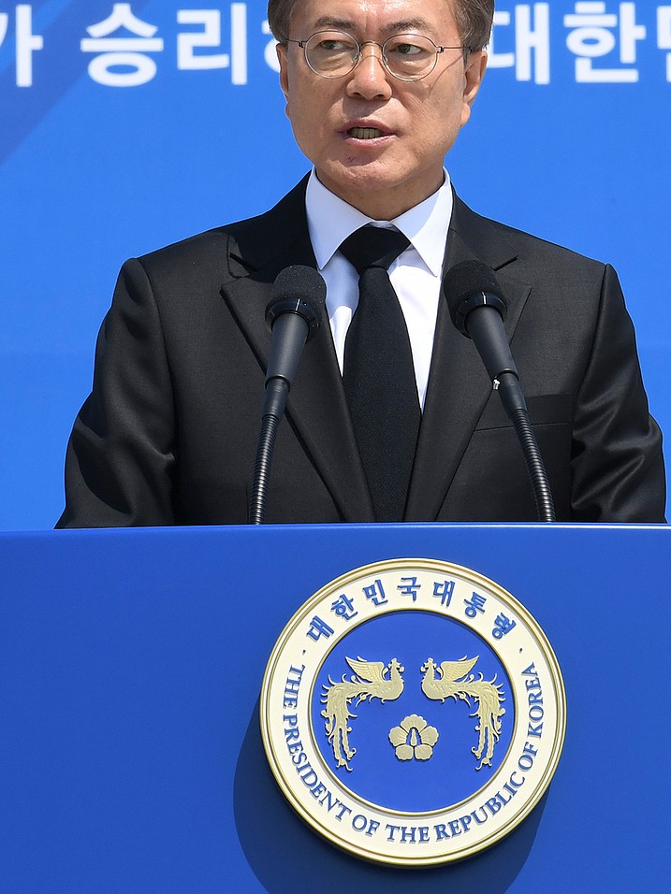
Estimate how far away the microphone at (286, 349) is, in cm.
499.8
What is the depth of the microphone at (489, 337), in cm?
501.4
